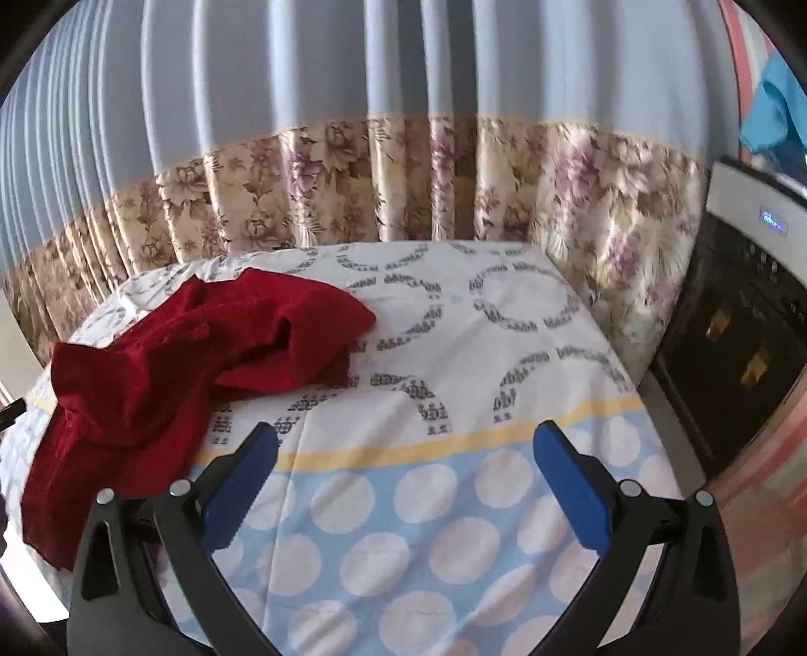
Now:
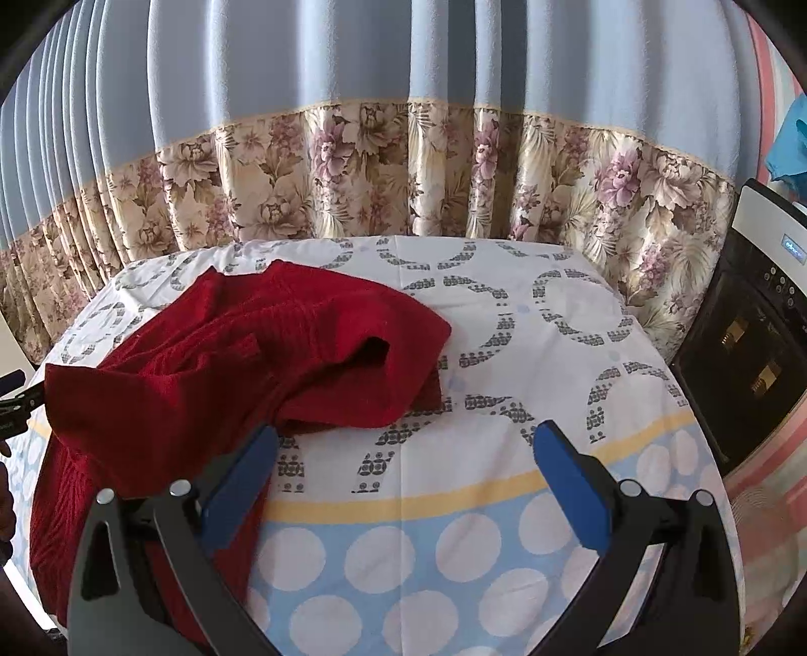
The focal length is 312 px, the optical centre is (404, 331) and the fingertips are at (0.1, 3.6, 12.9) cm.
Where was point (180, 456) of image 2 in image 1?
[143, 412]
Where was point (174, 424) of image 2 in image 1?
[141, 387]
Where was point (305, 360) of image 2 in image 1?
[243, 342]
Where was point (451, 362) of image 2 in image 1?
[369, 346]
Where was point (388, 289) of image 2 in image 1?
[330, 287]
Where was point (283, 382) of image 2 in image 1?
[223, 358]
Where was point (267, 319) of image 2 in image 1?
[220, 311]
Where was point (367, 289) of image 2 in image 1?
[310, 288]
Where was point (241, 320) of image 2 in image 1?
[201, 312]
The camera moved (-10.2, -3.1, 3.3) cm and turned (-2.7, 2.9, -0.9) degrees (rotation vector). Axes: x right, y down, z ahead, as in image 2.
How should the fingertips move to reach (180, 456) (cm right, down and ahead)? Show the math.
Match in image 1: (143, 412)
Lens distortion: too large to triangulate
Depth ≈ 17.4 cm
Right of the camera ≈ -16.8 cm
Down from the camera ≈ 9.4 cm
Offset = (right, down, depth) - fingertips = (-16.8, 9.4, 17.4) - (0.1, 3.6, 12.9) = (-16.9, 5.8, 4.5) cm
Between the fingers? no
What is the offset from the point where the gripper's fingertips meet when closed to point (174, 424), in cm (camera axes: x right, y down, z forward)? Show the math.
Match in image 1: (141, 387)
Lens distortion: too large to triangulate
Depth ≈ 17.7 cm
Right of the camera ≈ -17.1 cm
Down from the camera ≈ 6.9 cm
Offset = (right, down, depth) - fingertips = (-17.1, 6.9, 17.7) - (0.1, 3.6, 12.9) = (-17.2, 3.3, 4.8) cm
Between the fingers? no
